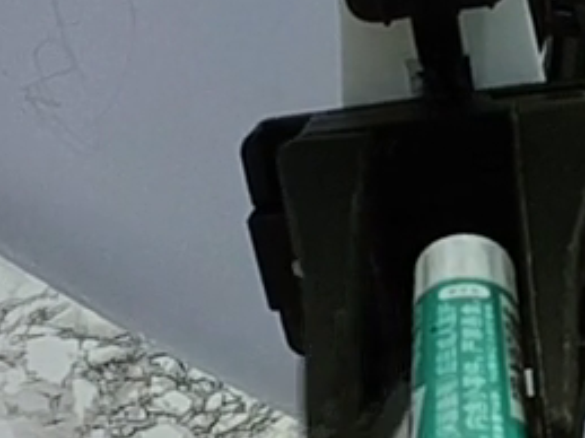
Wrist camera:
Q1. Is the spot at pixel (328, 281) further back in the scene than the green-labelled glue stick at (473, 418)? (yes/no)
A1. yes

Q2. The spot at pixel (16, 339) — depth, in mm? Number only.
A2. 548

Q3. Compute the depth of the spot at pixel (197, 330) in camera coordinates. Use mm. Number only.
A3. 646

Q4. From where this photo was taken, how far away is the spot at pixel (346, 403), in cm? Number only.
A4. 11.7

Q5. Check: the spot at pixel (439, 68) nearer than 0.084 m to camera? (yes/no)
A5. no

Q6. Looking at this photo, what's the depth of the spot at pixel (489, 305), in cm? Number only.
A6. 12.1

